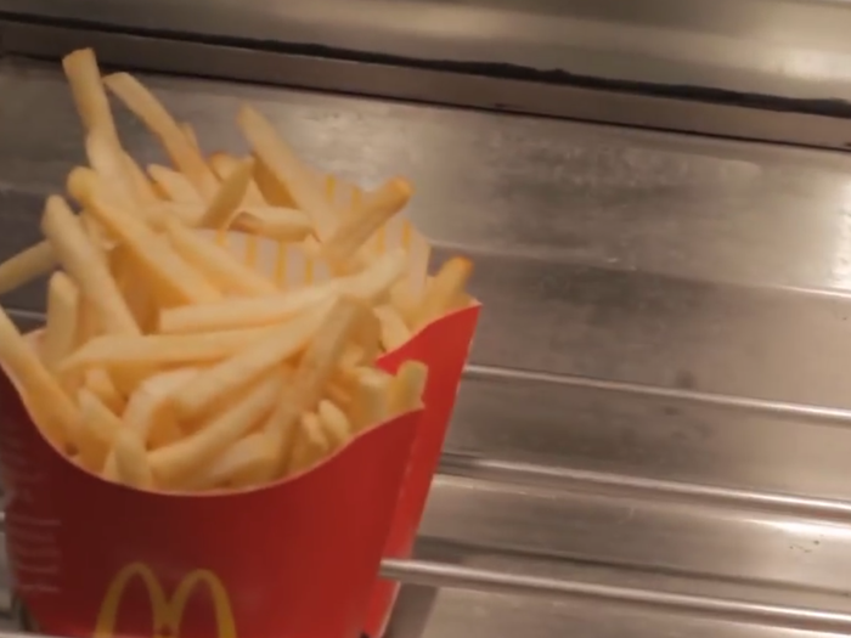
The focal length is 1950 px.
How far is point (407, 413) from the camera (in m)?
0.50
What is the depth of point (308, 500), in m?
0.49
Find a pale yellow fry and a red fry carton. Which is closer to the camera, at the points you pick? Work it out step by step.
Pale yellow fry: pixel (159, 349), depth ≈ 49.2 cm
Red fry carton: pixel (439, 389), depth ≈ 57.7 cm
Depths: 49.2 < 57.7
Answer: pale yellow fry
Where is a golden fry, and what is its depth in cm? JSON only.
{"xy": [86, 267], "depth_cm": 50.3}
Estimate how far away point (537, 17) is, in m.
0.75
